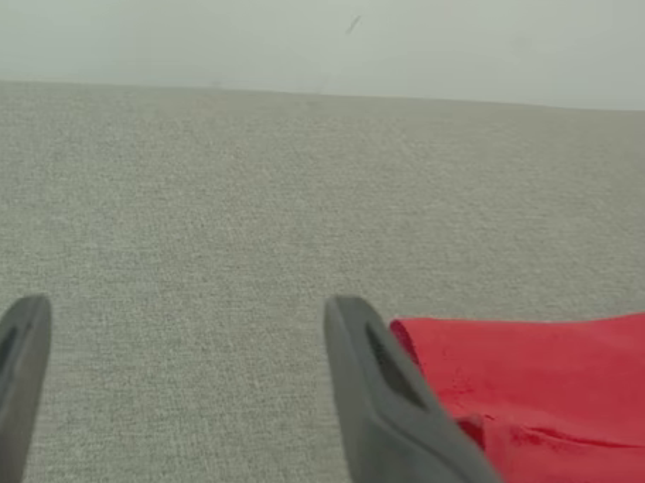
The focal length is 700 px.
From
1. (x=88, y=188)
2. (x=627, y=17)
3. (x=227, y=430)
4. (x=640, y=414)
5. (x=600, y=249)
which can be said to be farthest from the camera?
(x=627, y=17)

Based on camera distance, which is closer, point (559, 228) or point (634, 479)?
point (634, 479)

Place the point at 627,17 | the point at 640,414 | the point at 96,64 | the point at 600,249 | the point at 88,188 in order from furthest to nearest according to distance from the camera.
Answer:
the point at 627,17 → the point at 96,64 → the point at 600,249 → the point at 88,188 → the point at 640,414

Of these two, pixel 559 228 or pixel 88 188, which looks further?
pixel 559 228

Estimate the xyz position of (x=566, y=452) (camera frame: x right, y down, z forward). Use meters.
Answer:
(0.081, 0.072, 0.254)

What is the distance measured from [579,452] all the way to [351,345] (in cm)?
19.0

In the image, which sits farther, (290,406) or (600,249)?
(600,249)

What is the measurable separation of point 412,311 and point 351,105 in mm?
228

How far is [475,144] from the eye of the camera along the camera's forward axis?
1.556 feet

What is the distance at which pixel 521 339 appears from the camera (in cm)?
29.9

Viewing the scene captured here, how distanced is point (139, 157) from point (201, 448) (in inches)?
7.07

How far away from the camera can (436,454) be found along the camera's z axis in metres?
0.080

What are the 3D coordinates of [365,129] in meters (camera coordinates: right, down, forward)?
(0.026, -0.072, 0.457)

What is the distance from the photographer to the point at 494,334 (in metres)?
0.296

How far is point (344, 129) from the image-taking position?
0.449 meters

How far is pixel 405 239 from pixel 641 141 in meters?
0.280

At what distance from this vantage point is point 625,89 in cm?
81.8

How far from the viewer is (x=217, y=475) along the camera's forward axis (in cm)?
22.7

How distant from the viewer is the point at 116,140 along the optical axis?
370 millimetres

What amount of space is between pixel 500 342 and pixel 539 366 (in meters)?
0.016

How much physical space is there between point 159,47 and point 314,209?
0.323 m

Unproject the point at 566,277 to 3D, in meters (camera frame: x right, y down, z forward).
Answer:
(0.115, 0.017, 0.365)

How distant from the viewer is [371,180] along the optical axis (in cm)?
39.5
